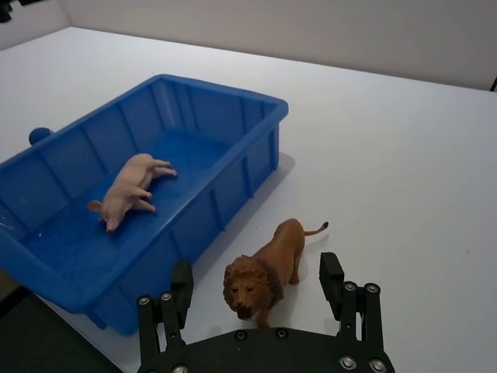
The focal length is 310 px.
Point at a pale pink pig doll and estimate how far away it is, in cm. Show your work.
Position in the image: (132, 183)
Endpoints: (106, 224), (164, 161)
Span in the image = √((164 − 106)² + (224 − 161)²) = 86 px
Actual span ≈ 8.7 cm
Distance = focal length × actual span / span in the image = 310 × 8.7 / 86 = 31.4 cm
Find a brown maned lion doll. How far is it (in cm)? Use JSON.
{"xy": [256, 279], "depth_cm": 16.5}
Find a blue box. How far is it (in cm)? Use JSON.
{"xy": [216, 132], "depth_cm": 36.4}
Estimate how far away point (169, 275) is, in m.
0.23
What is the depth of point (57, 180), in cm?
29.5
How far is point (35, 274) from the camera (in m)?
0.18
